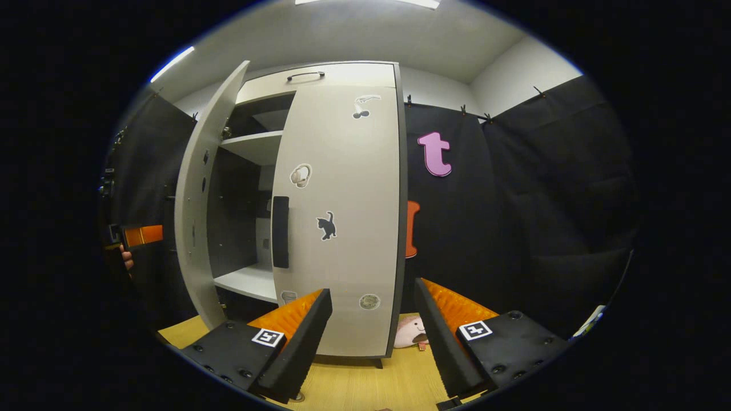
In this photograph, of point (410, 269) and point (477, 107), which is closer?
point (410, 269)

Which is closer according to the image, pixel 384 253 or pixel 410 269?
pixel 384 253

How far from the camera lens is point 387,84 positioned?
1.247 ft

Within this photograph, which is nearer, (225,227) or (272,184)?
(225,227)

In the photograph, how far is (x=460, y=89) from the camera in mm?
1388

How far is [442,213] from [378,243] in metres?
0.71

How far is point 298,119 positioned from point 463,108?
1.15 m

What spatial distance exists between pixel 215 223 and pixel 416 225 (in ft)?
2.98

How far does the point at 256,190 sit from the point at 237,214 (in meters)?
0.17

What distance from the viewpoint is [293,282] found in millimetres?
340

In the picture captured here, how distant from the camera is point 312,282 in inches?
13.45

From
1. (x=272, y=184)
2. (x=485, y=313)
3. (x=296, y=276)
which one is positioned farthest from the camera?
(x=272, y=184)

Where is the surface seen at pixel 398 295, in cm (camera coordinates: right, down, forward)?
(6.9, 20.9, 35.0)

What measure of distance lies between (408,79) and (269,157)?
1743 mm

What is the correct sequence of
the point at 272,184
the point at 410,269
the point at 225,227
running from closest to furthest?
the point at 225,227 < the point at 272,184 < the point at 410,269

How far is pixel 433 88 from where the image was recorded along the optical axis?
1378mm

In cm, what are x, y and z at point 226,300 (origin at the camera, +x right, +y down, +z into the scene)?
(-45.8, 33.7, 39.2)

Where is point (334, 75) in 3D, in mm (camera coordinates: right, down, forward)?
(-91, -436, 382)

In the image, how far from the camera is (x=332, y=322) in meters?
0.34

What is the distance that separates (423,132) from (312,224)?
0.96 meters

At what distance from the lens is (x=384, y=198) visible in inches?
14.06

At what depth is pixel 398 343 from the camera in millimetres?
569

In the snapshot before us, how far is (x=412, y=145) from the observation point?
3.211ft
